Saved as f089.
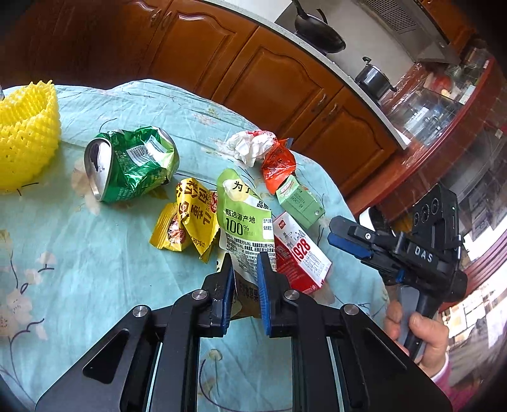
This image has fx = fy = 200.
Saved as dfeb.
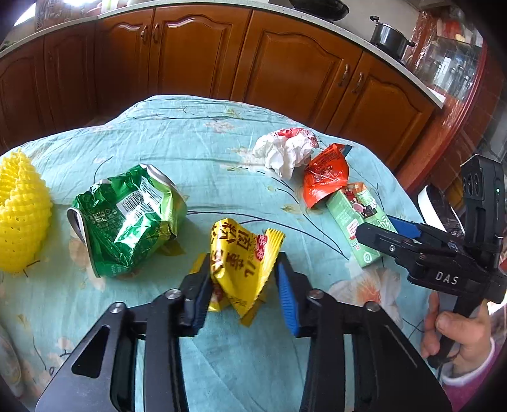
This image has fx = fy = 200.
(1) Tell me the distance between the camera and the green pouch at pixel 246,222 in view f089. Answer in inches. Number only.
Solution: 4.8
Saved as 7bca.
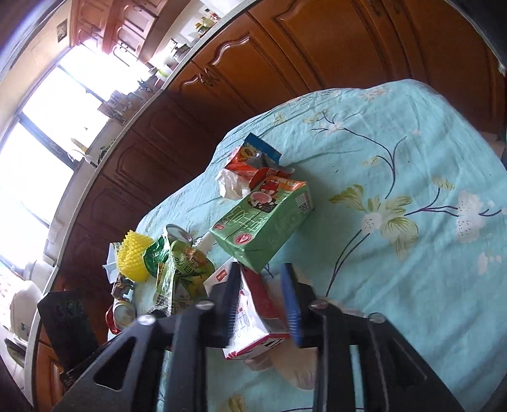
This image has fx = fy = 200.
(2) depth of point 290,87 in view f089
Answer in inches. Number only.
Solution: 28.4
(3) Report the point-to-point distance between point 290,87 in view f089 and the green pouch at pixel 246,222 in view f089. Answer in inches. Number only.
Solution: 32.7
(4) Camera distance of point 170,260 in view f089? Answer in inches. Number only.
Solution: 5.6
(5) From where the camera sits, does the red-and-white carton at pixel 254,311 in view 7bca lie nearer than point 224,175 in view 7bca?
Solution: Yep.
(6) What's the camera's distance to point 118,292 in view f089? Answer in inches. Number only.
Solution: 4.1
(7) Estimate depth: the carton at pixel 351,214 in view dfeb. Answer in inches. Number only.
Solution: 6.8
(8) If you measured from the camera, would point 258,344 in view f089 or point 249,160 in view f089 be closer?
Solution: point 258,344 in view f089
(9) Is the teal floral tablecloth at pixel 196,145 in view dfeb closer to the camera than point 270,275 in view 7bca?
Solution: Nope.
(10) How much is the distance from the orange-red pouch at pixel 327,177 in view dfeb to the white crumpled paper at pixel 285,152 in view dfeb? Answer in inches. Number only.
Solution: 2.0
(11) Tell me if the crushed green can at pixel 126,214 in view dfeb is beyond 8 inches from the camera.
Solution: Nope.
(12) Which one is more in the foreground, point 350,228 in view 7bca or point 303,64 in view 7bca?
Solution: point 350,228 in view 7bca
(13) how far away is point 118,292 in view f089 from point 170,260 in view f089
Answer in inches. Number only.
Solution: 2.0
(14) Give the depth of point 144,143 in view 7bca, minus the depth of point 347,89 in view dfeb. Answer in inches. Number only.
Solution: 17.9
